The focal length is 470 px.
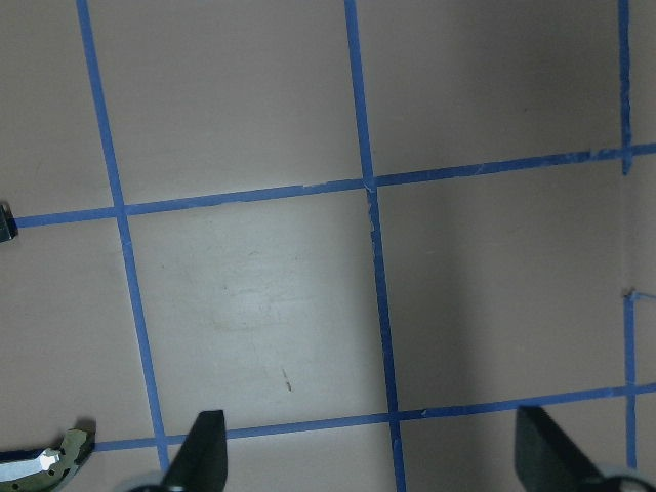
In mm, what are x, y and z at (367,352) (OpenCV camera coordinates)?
(35, 107, 476)

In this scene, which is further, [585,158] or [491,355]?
[491,355]

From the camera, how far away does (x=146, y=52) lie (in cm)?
43.2

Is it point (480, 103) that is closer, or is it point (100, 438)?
point (480, 103)

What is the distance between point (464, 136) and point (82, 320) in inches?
16.25

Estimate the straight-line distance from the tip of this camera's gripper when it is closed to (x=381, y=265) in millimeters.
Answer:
307

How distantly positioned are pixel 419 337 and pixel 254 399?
0.18m

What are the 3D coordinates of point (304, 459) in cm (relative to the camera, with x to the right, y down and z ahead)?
(-2.9, 22.4, 49.5)

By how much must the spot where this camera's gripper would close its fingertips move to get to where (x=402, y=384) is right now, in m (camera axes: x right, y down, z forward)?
(0.059, 0.083, 0.321)

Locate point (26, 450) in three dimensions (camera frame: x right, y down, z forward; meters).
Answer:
(-0.321, 0.215, 0.493)

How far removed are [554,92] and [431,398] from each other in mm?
318

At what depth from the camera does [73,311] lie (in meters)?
0.47

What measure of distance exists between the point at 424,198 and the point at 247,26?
8.91 inches

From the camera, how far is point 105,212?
17.90 inches

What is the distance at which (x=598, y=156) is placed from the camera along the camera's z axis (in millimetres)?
445

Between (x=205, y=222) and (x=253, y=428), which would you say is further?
(x=253, y=428)

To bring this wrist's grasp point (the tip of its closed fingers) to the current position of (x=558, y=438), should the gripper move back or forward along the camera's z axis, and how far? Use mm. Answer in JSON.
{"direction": "back", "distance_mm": 37}

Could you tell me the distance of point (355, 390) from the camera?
0.48m

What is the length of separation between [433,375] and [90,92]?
16.80 inches

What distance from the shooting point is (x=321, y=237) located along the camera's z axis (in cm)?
45.8

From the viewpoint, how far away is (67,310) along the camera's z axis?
46.9cm

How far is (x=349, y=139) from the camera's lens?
444 mm

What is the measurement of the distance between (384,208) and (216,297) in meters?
0.19

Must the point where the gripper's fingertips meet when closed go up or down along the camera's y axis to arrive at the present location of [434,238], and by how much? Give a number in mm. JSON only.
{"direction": "up", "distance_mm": 65}

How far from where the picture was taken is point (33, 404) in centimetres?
48.5
